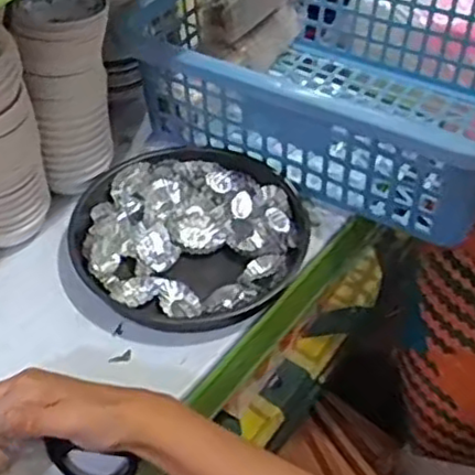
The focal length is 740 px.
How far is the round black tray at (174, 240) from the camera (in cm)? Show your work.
Endpoints: (67, 240), (309, 240)
Physical size ≈ 22.8 cm
Size in the image = 309 - 67 = 242 px
Distance = focal length × physical size / size in the image = 740 × 22.8 / 242 = 69.7 cm
